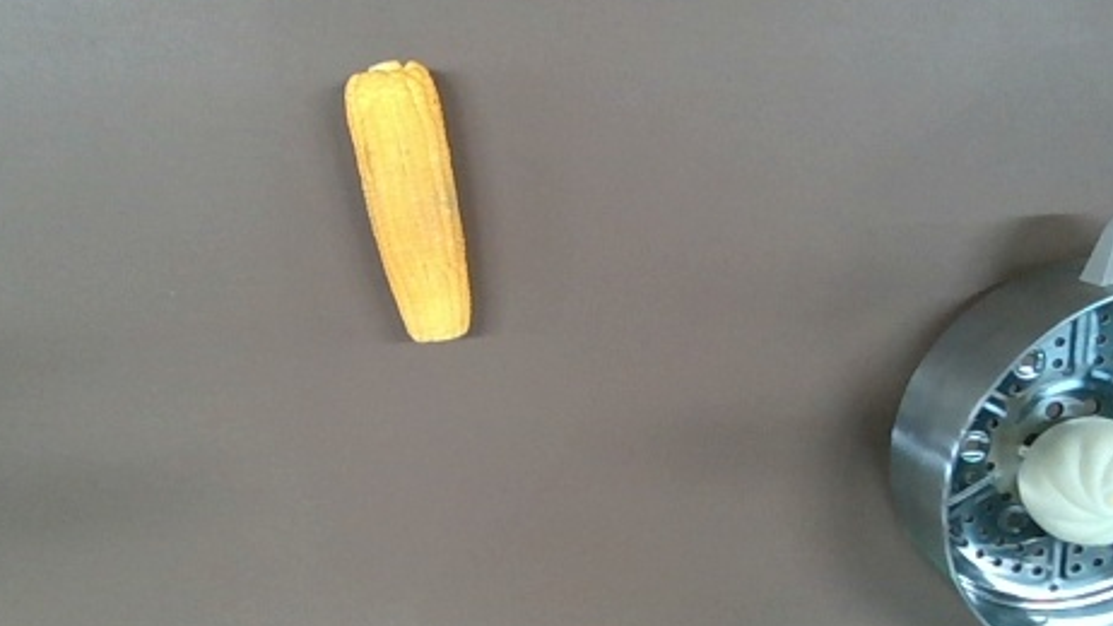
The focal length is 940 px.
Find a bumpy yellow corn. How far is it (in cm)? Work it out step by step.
Location: (391, 97)
Endpoints: (384, 62), (439, 341)
Apparent size = √((439 − 384)² + (341 − 62)²) = 284 px
Real size ≈ 15.5 cm
Depth = focal length × real size ÷ apparent size = 940 × 15.5 ÷ 284 = 51.3 cm
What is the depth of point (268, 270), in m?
0.553
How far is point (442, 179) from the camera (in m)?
0.506
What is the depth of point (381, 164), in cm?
49.6
